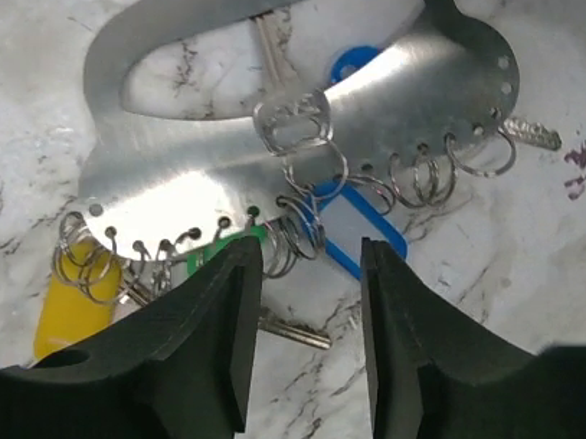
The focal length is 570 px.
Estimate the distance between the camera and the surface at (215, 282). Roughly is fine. 112 mm
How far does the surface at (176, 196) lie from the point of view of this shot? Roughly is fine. 191 mm
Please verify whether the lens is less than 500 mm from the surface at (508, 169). Yep
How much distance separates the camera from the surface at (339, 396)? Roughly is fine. 218 mm
